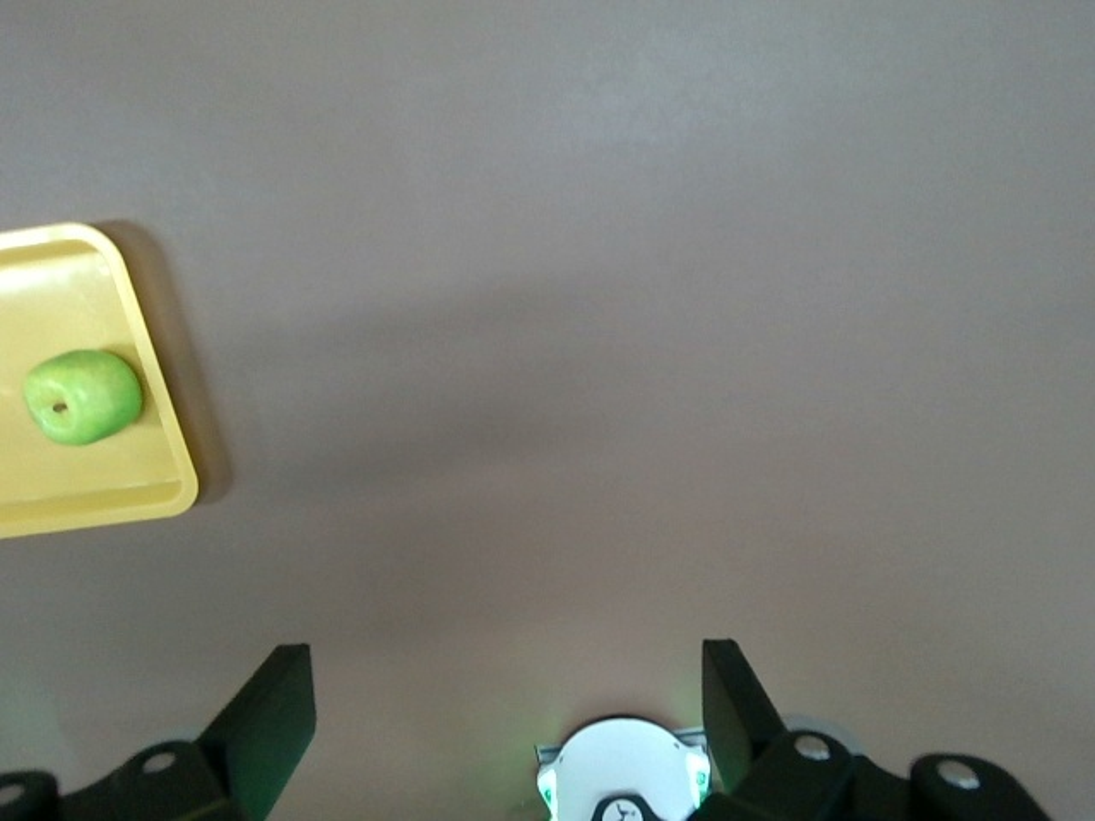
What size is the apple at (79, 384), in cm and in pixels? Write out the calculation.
True span: about 7.5 cm
Edges: (66, 352), (100, 438)
Span in the image = sqrt((100 - 66)^2 + (438 - 352)^2) = 92 px
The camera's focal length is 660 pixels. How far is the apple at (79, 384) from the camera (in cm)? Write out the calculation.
Depth = focal length * true span / span in the image = 660 * 7.5 / 92 = 53.8 cm
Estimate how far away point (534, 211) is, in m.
0.537
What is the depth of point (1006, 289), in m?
0.548
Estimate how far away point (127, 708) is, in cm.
71.6
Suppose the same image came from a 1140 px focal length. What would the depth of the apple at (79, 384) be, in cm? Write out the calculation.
Depth = focal length * true span / span in the image = 1140 * 7.5 / 92 = 92.9 cm
